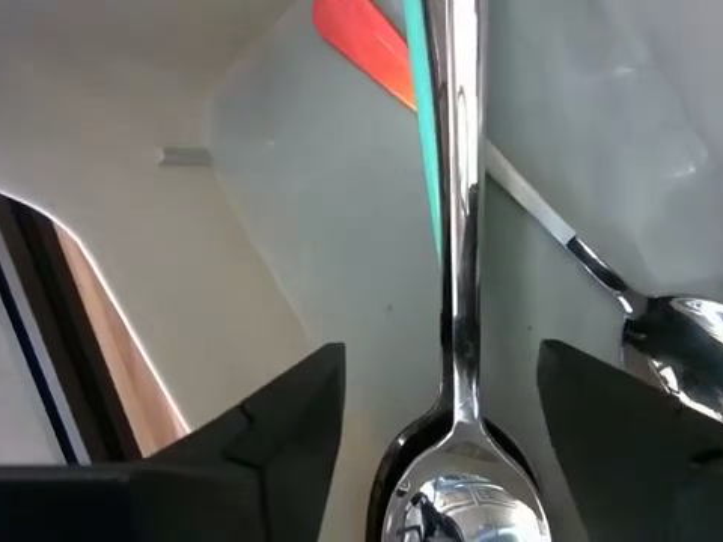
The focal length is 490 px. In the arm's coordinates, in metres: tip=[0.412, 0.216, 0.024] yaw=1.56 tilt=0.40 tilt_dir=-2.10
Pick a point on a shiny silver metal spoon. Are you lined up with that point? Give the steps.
Shiny silver metal spoon: at (451, 301)
Where the gripper would land: (446, 357)
Offset right in the image ≈ 0.001 m
Offset up in the image ≈ 0.013 m
Image right, in the arm's axes = (cos(yaw), sin(yaw)) = (cos(1.56), sin(1.56)) = (0.011, 1.000)
Image up, in the arm's axes = (-sin(yaw), cos(yaw)) = (-1.000, 0.011)
Move = offset right × image right + offset up × image up = 0.001 × (0.011, 1.000) + 0.013 × (-1.000, 0.011) = (-0.013, 0.001) m
New position = tip + move = (0.412, 0.216) + (-0.013, 0.001) = (0.399, 0.217) m
Distance to move = √((-0.013)² + 0.001²) = 0.013 m
Lined up (within 0.02 m)? 0.013 < 0.02, so yes
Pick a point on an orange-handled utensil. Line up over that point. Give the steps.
Orange-handled utensil: at (363, 36)
Where the gripper would land: (446, 357)
Offset right in the image ≈ -0.031 m
Offset up in the image ≈ 0.080 m
Image right, in the arm's axes = (cos(yaw), sin(yaw)) = (cos(1.56), sin(1.56)) = (0.011, 1.000)
Image up, in the arm's axes = (-sin(yaw), cos(yaw)) = (-1.000, 0.011)
Move = offset right × image right + offset up × image up = -0.031 × (0.011, 1.000) + 0.080 × (-1.000, 0.011) = (-0.080, -0.030) m
New position = tip + move = (0.412, 0.216) + (-0.080, -0.030) = (0.332, 0.186) m
Distance to move = √((-0.080)² + (-0.030)²) = 0.085 m
Lined up to begin with (within 0.02 m)? 0.085 ≥ 0.02, so no
